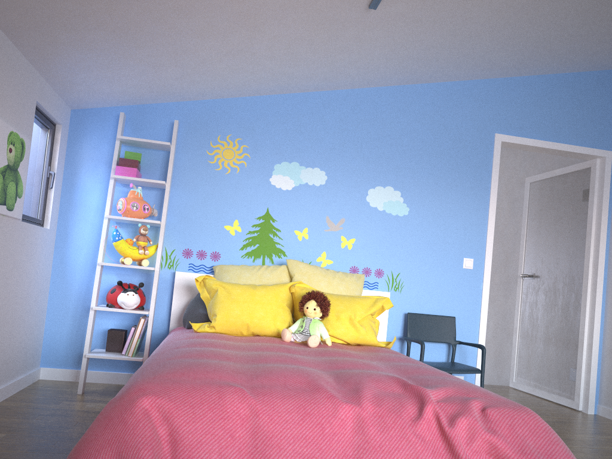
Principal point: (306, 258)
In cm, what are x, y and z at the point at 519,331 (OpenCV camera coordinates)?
(206, 71, 513)

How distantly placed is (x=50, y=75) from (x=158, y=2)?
3.36ft

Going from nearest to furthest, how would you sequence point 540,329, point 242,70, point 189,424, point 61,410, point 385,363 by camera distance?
point 189,424, point 385,363, point 61,410, point 242,70, point 540,329

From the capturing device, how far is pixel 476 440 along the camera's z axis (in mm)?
1744

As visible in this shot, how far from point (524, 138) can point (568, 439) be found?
7.41 feet

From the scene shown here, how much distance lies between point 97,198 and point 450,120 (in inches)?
105

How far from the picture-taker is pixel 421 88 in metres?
4.07

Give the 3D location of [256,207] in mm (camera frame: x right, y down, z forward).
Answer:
(-361, -373, 3830)

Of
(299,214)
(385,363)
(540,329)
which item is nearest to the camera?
(385,363)

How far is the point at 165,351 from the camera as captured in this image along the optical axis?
2.43 meters

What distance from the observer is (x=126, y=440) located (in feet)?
5.02

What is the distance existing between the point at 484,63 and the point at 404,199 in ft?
3.64

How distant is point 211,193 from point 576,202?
3108mm

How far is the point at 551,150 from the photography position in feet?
14.0

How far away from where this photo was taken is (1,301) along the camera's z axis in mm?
2801

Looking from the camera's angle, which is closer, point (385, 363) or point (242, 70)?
point (385, 363)

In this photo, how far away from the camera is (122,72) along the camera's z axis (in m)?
3.12

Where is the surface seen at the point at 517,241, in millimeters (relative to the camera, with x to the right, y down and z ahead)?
(2248, -186, 5631)

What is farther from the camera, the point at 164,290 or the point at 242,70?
the point at 164,290

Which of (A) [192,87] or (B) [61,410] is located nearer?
(B) [61,410]

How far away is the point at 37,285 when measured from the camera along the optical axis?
333cm

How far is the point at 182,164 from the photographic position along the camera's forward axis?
3753 millimetres

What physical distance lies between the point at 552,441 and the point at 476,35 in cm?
248
